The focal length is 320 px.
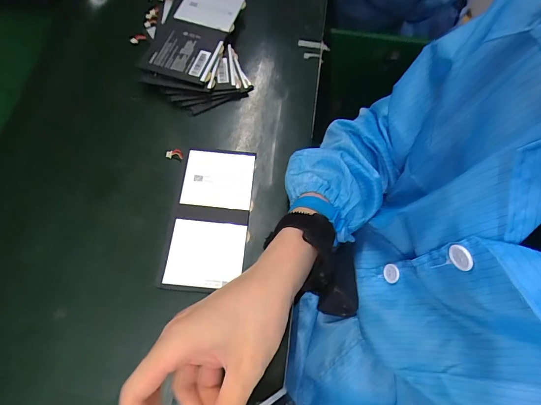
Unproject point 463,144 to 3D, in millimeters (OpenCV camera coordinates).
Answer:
(163, -49, 271)

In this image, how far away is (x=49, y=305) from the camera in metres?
0.329

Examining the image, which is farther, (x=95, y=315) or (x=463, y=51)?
(x=95, y=315)

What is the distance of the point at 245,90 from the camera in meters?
0.426

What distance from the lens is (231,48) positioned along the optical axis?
0.431 m

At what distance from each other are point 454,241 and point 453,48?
6.39 inches

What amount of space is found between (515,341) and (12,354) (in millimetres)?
435

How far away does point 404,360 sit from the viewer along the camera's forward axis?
278mm

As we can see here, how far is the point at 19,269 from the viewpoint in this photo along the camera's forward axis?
0.340 metres

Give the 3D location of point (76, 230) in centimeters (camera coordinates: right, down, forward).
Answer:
(-21.1, 3.1, 34.9)

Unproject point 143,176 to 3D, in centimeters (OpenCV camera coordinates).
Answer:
(-15.1, -3.1, 38.1)

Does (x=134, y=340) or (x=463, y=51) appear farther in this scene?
(x=134, y=340)

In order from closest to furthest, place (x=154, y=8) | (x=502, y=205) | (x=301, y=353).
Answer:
(x=502, y=205)
(x=301, y=353)
(x=154, y=8)

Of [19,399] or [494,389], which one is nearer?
[494,389]

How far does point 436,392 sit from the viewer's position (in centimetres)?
24.4

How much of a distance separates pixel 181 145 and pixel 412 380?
344mm

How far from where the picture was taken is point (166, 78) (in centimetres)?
40.6

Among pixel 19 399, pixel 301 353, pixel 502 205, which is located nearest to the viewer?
pixel 502 205

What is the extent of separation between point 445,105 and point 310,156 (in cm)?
13.3

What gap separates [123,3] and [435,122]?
462 millimetres

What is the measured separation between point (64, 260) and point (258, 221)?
212 millimetres

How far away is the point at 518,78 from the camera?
0.744 ft

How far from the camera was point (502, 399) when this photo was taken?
213 millimetres
